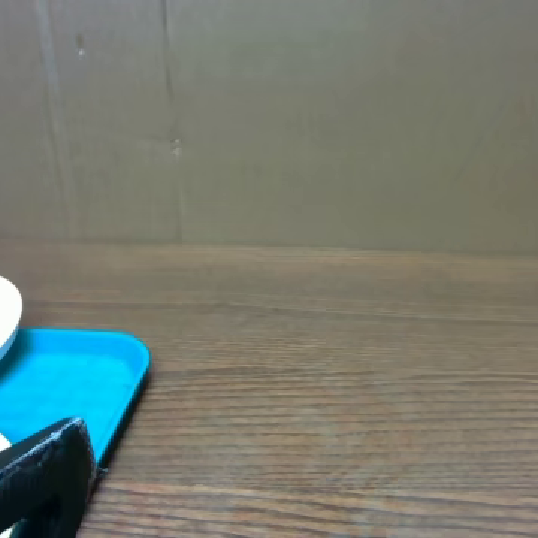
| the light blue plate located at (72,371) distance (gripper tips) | 14.2 inches |
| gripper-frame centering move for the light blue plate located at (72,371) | left: 8.0 inches, down: 6.6 inches |
